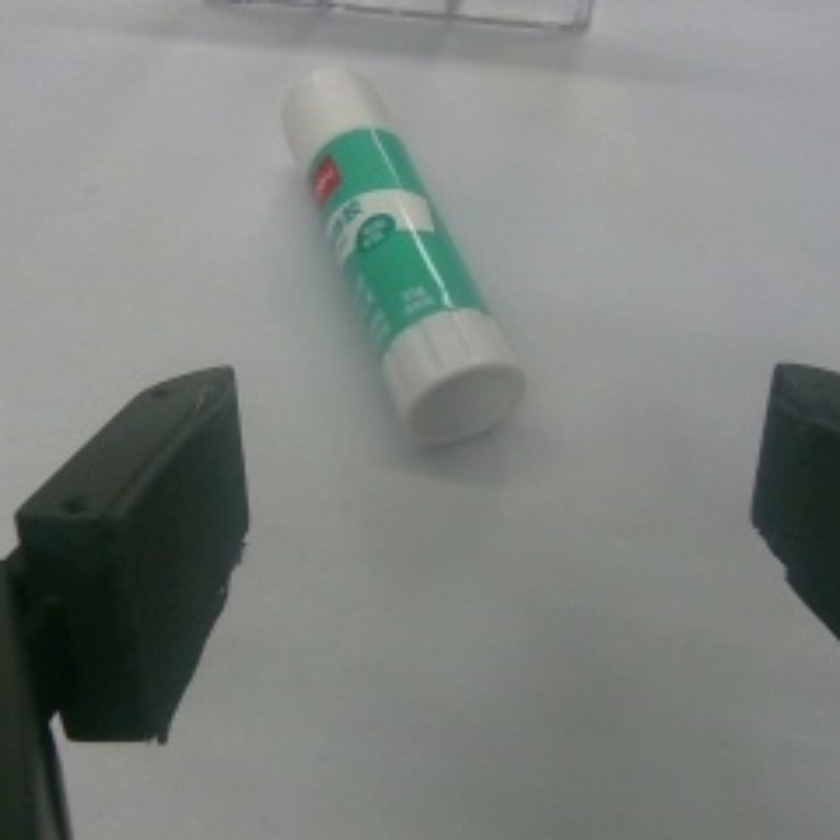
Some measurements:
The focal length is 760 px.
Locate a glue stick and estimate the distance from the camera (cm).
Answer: (x=404, y=253), 15 centimetres
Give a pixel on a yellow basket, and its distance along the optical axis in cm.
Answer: Not in view
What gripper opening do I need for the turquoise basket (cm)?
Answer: Turquoise basket not found
